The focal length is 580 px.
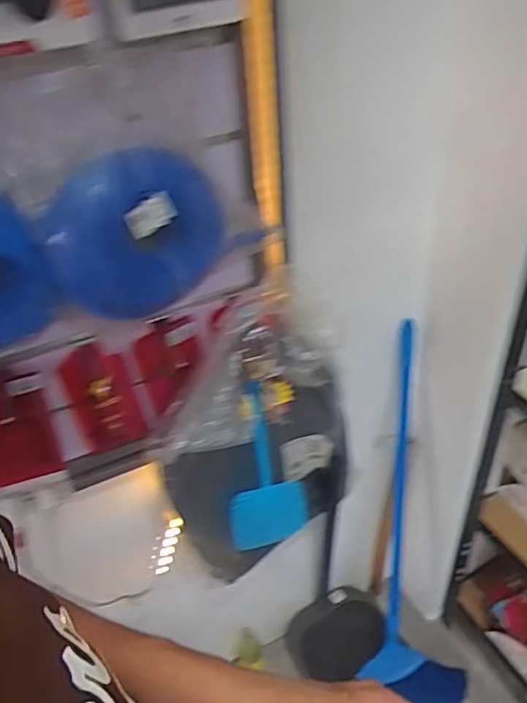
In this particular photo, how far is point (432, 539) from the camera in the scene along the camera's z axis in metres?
1.308

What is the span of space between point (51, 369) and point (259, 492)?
366 mm

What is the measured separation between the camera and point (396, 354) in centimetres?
106.5

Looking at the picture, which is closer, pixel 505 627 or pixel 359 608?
pixel 505 627

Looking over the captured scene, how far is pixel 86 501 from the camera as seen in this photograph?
876 millimetres

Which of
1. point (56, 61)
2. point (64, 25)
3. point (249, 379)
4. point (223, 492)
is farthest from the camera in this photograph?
point (223, 492)

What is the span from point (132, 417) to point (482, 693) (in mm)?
1061

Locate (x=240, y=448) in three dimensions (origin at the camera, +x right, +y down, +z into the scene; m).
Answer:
(-0.031, 0.128, 0.769)

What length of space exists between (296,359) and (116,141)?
1.198ft

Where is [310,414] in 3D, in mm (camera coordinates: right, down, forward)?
(71, 94, 878)

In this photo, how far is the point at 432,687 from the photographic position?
4.101 ft

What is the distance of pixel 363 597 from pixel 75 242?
112.9 cm

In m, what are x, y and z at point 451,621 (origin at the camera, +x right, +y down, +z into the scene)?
(0.431, 0.620, 1.335)

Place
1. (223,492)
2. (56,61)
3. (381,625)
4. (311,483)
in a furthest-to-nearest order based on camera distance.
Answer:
1. (381,625)
2. (311,483)
3. (223,492)
4. (56,61)

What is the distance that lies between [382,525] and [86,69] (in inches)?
41.99

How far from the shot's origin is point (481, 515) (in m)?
1.107

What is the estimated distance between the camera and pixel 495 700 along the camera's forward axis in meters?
1.273

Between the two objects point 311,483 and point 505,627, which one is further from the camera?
point 505,627

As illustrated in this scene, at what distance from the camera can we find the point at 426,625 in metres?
1.364

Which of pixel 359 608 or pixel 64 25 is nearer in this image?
pixel 64 25

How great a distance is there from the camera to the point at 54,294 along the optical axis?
1.995 feet

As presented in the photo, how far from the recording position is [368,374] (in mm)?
1103

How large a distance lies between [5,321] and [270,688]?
43.0 centimetres
